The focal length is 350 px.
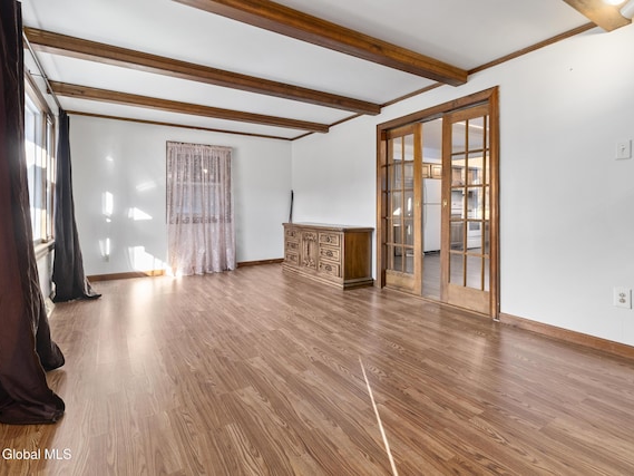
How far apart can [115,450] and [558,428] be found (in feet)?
6.87

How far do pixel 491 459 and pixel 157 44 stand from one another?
366 cm

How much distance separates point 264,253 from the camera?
6835mm

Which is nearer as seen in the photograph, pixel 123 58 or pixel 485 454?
pixel 485 454

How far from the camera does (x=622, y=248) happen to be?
2.56 metres

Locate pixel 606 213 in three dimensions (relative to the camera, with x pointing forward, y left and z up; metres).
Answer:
(2.64, -2.19, 0.19)

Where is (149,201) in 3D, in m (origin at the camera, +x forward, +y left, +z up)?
(5.60, 2.72, 0.60)

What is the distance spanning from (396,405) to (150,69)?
3425 mm

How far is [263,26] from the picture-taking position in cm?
244

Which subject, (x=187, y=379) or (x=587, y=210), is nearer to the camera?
(x=187, y=379)

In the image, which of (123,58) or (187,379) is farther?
(123,58)

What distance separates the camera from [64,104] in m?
4.60

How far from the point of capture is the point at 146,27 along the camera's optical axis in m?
2.67

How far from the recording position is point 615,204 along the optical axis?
2587mm

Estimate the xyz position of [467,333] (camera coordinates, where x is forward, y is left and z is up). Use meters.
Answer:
(3.02, -1.31, -0.84)

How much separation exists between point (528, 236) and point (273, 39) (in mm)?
2821

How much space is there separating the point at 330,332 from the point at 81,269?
10.6ft

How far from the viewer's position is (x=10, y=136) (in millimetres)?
1768

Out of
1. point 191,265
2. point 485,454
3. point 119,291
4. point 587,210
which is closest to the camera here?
point 485,454

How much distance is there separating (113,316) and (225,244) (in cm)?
282

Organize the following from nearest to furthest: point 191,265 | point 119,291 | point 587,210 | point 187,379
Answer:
point 187,379
point 587,210
point 119,291
point 191,265

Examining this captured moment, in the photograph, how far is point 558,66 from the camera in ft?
9.42

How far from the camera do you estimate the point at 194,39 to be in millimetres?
2876
